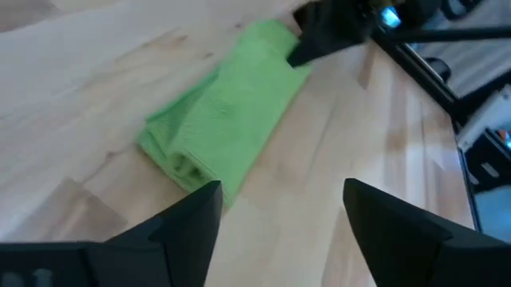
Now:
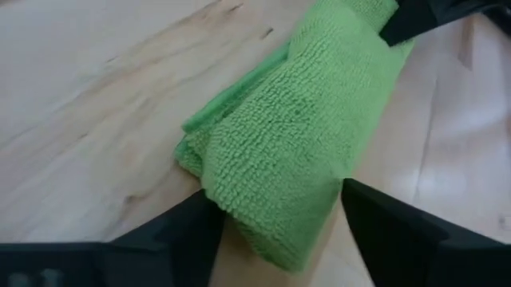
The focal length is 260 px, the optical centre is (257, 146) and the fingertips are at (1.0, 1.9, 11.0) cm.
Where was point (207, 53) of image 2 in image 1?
[163, 67]
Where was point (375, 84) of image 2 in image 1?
[278, 95]
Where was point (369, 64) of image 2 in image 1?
[273, 82]
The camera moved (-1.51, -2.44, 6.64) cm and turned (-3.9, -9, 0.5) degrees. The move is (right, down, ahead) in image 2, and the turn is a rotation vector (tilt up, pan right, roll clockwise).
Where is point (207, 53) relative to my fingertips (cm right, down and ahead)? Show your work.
Same point in image 1: (163, 67)
Lens distortion: small
Corrected for the turn = (163, 67) rotated by (3.9, 9, -0.5) degrees = (205, 52)
Shift in x = 205 - 207 = -2 px, too small to triangulate
Depth by eye ≈ 13.9 cm
Right of the camera = (x - centre x) * depth / focal length = (207 - 257) * 13.9 / 260 = -2.7 cm
Down from the camera = (y - centre y) * depth / focal length = (53 - 146) * 13.9 / 260 = -5.0 cm
Offset = (right, down, depth) - fingertips = (-2.7, -5.0, 13.9) - (1.0, 1.9, 11.0) = (-3.7, -6.9, 2.9) cm
Between the fingers? no
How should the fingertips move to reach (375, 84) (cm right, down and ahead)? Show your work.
Same point in image 1: (278, 95)
Lens distortion: small
Corrected for the turn = (278, 95) rotated by (3.9, 9, -0.5) degrees = (320, 74)
Shift in x = 320 - 375 = -55 px
Pixels from centre = 320 - 257 = 63 px
Depth = (focal length * move right - pixels from centre * move ahead) / shift = (260 * (-1.51) - 63 * 6.64) / (-55) = (-392.6 - 418.32) / (-55) = -810.92 / (-55) = 14.7 cm
Right of the camera = (x - centre x) * depth / focal length = (375 - 257) * 14.7 / 260 = 6.7 cm
Down from the camera = (y - centre y) * depth / focal length = (84 - 146) * 14.7 / 260 = -3.5 cm
Offset = (right, down, depth) - fingertips = (6.7, -3.5, 14.7) - (1.0, 1.9, 11.0) = (5.7, -5.4, 3.7) cm
Between the fingers? no
